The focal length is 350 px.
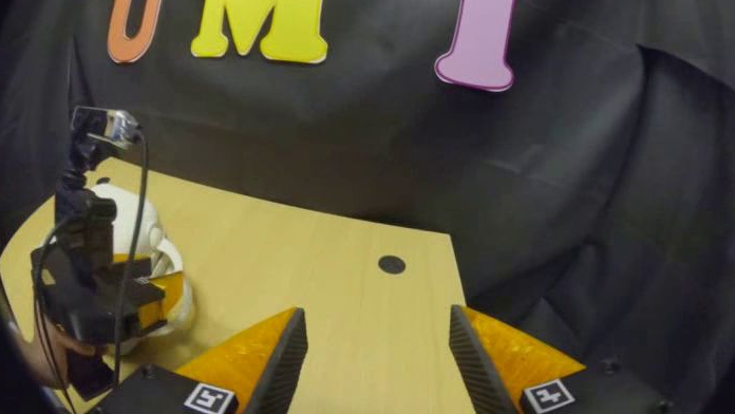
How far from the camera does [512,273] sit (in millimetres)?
900

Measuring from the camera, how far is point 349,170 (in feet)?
2.573

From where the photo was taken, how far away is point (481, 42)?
61.1cm

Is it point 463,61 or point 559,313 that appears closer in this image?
point 463,61

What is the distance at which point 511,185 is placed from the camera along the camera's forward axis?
767 millimetres

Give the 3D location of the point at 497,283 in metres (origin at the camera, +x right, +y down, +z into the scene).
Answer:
(0.371, 0.247, 0.920)

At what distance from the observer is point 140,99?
2.221 feet

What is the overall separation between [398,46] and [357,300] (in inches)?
21.93

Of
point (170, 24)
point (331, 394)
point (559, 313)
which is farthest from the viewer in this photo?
point (559, 313)

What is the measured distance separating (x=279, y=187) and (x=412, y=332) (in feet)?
1.638

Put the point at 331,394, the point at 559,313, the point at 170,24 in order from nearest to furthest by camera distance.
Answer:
the point at 331,394 < the point at 170,24 < the point at 559,313

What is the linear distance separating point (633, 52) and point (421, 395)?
933 mm

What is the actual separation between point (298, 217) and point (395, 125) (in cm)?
31.8

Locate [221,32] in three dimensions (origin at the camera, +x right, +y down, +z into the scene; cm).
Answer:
(-32.7, -43.9, 63.3)

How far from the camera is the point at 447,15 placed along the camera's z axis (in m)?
0.588

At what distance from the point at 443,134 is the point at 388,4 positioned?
336mm

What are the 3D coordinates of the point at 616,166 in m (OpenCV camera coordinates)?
(0.633, -0.116, 0.716)

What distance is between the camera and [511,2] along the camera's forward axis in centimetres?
55.9

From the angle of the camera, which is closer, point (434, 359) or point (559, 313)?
point (434, 359)

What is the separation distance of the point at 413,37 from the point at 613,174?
0.622m

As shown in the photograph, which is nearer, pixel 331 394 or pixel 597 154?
pixel 331 394

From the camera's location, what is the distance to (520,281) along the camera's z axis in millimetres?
910

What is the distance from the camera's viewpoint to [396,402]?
1.317 ft
